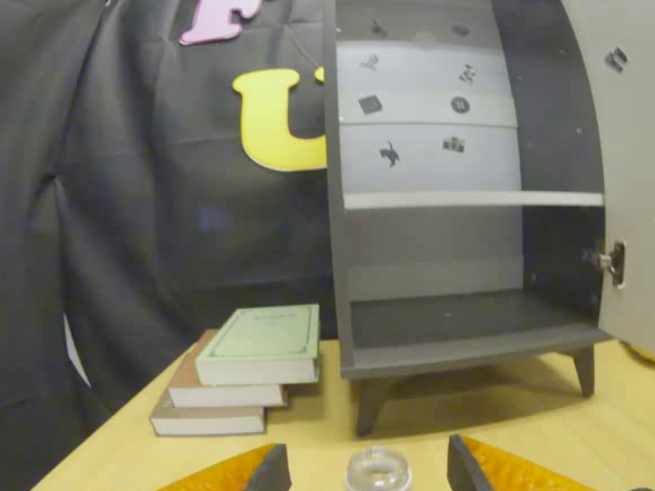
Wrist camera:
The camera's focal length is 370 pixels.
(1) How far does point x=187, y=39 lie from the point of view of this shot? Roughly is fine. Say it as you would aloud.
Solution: eight hundred thirty millimetres
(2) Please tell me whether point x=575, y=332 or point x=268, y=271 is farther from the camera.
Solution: point x=268, y=271
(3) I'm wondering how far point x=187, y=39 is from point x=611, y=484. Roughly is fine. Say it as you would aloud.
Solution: one thousand three hundred forty-seven millimetres
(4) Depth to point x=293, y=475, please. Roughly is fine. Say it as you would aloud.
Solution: three hundred forty-one millimetres
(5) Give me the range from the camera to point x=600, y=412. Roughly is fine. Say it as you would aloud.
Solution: three hundred forty-four millimetres
